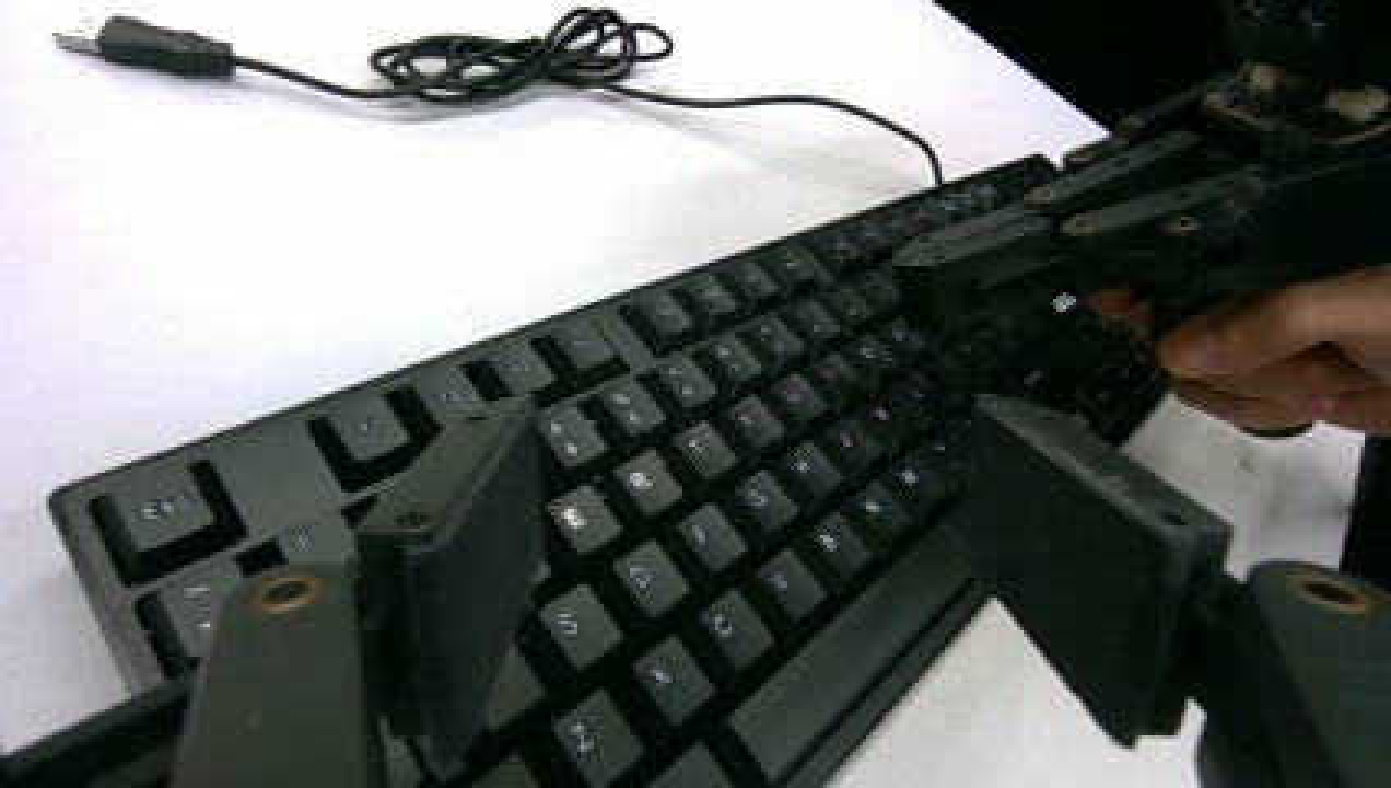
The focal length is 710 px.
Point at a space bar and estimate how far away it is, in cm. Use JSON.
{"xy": [805, 700], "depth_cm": 15.2}
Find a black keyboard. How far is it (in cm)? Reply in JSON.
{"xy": [759, 592], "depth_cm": 16.4}
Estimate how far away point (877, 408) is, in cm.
21.3
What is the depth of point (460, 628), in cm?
7.2
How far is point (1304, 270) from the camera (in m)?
0.169
